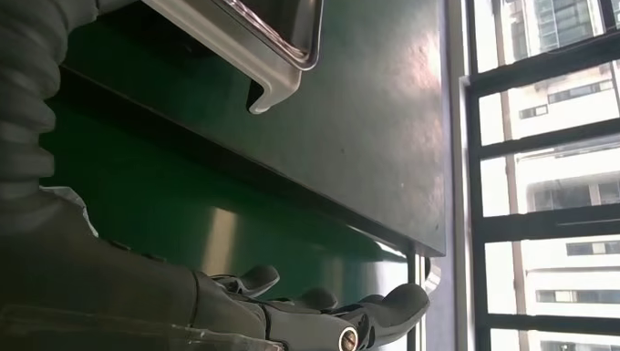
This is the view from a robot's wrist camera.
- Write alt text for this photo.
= A dark robotic hand hangs beside a grey tabletop near a row of windows, with a green floor below.
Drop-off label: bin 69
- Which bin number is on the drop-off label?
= The drop-off label says bin 69.
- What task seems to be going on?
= Robot hand reaching near a table
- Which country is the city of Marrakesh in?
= Marrakesh is in Morocco.
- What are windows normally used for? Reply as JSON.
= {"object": "window", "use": "letting in light and air"}
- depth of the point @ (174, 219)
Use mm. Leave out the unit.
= 316
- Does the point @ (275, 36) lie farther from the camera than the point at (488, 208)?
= nope
